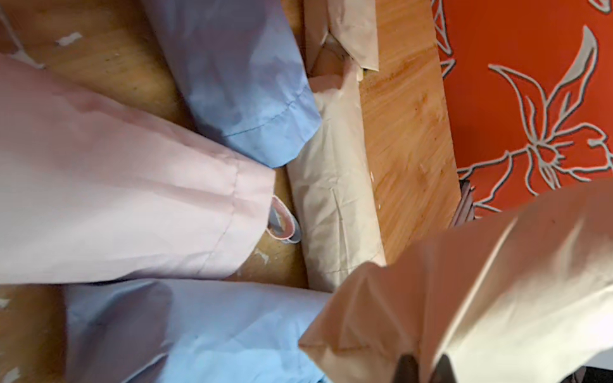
sensor-to-spot at pixel (353, 156) distance = 312 mm
the spot at pixel (113, 270) range from camera = 195 mm
estimated 3D distance, the spot at pixel (85, 63) to the spot at pixel (113, 270) = 88 mm
